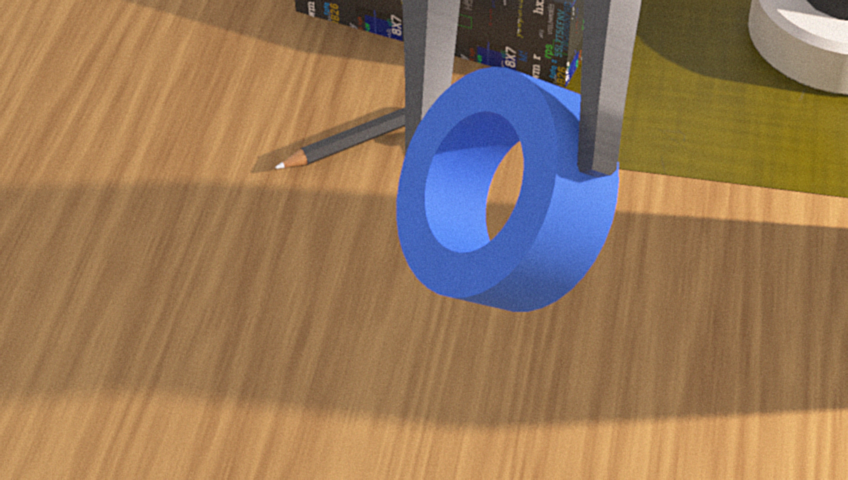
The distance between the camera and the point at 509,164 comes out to 81.0 centimeters.
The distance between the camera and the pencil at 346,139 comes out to 81.2 centimeters.
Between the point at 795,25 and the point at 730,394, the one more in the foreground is the point at 730,394.
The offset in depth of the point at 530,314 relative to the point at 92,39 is -14.0 centimeters.
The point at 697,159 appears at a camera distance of 81.0 centimeters.
